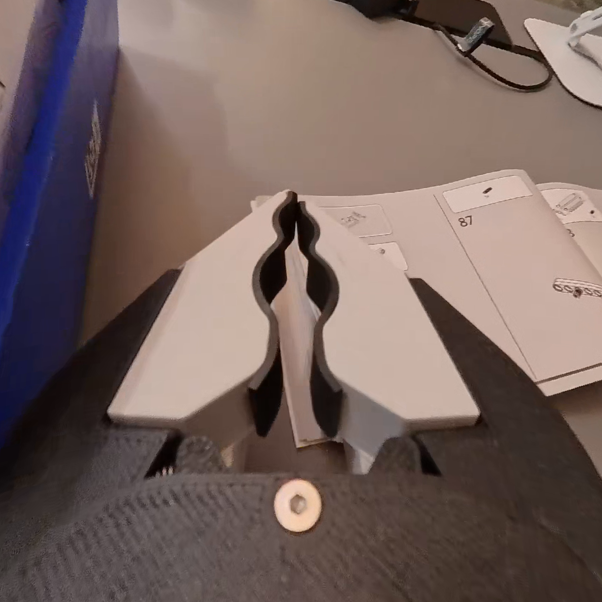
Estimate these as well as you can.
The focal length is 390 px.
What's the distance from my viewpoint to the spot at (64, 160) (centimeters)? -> 10 centimetres.
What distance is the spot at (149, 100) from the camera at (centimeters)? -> 23 centimetres.
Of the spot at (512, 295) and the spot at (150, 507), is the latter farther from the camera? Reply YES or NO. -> NO.
